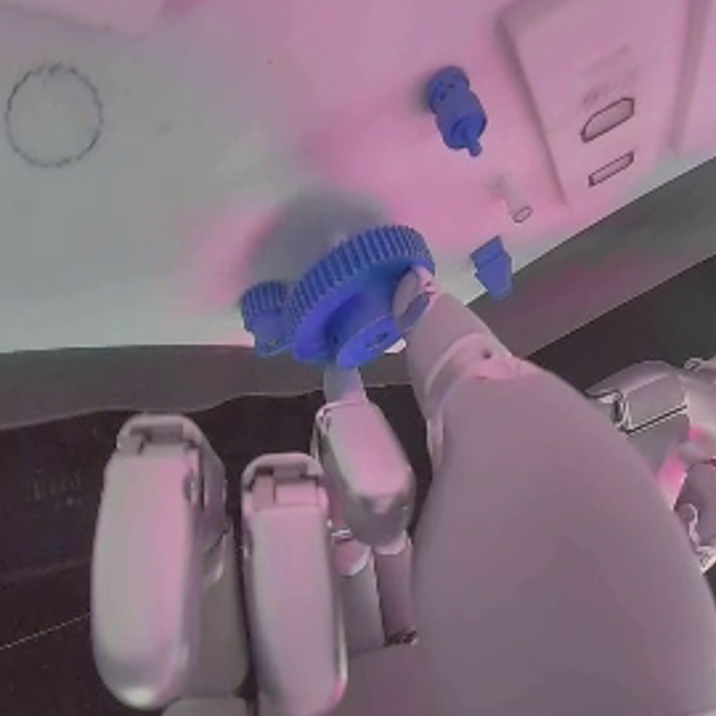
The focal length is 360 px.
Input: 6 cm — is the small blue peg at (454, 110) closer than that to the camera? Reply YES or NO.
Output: NO.
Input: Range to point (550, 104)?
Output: Around 10.0 cm.
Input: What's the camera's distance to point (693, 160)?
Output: Close to 14.8 cm.
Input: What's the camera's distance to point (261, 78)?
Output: 8.2 cm, roughly.
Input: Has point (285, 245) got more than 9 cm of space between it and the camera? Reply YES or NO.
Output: YES.
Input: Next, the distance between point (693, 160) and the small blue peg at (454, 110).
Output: It's about 18.9 cm.
